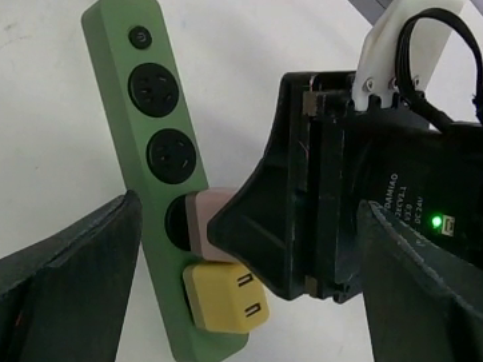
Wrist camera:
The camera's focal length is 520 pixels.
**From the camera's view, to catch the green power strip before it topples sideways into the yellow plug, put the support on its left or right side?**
right

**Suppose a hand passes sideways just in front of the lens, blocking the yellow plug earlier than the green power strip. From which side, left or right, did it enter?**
right

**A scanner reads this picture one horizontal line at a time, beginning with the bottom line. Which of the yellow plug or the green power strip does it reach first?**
the yellow plug

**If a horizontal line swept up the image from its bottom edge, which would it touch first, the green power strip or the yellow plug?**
the yellow plug

